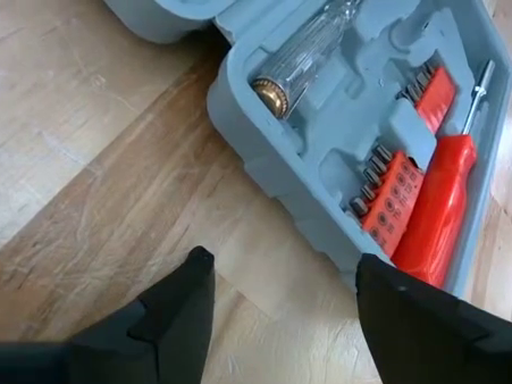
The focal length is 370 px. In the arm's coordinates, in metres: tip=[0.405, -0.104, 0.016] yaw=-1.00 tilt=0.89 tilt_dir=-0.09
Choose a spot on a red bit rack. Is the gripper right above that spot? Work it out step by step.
Red bit rack: at (389, 193)
Spot straight below the gripper: (273, 275)
Gap right in the image ≈ 0.038 m
Gap up in the image ≈ 0.030 m
Image right, in the arm's axes = (cos(yaw), sin(yaw)) = (cos(-1.00), sin(-1.00)) = (0.540, -0.841)
Image up, in the arm's axes = (-sin(yaw), cos(yaw)) = (0.841, 0.540)
Move = gap right · image right + gap up · image up = 0.038 · (0.540, -0.841) + 0.030 · (0.841, 0.540) = (0.046, -0.016) m
Target = tip + move = (0.405, -0.104) + (0.046, -0.016) = (0.451, -0.120) m
Length of the move = √(0.046² + (-0.016)²) = 0.049 m
Lined up (within 0.02 m)? 0.049 ≥ 0.02, so no
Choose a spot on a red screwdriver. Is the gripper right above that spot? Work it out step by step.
Red screwdriver: at (443, 209)
Spot straight below the gripper: (273, 275)
Gap right in the image ≈ 0.066 m
Gap up in the image ≈ 0.028 m
Image right, in the arm's axes = (cos(yaw), sin(yaw)) = (cos(-1.00), sin(-1.00)) = (0.540, -0.841)
Image up, in the arm's axes = (-sin(yaw), cos(yaw)) = (0.841, 0.540)
Move = gap right · image right + gap up · image up = 0.066 · (0.540, -0.841) + 0.028 · (0.841, 0.540) = (0.059, -0.040) m
Target = tip + move = (0.405, -0.104) + (0.059, -0.040) = (0.464, -0.144) m
Length of the move = √(0.059² + (-0.040)²) = 0.071 m
Lined up (within 0.02 m)? 0.071 ≥ 0.02, so no
